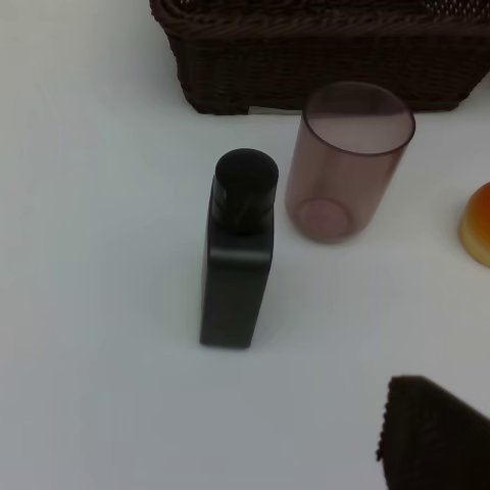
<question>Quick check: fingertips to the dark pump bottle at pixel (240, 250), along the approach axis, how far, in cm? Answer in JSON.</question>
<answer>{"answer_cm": 19}</answer>
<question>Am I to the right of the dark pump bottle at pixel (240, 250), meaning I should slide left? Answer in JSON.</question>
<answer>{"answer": false}</answer>
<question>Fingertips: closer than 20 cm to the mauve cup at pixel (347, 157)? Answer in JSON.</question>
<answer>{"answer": false}</answer>
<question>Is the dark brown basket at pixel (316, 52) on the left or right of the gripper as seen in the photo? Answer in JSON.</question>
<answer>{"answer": "right"}</answer>
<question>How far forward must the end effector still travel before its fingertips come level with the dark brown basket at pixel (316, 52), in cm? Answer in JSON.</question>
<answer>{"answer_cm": 36}</answer>
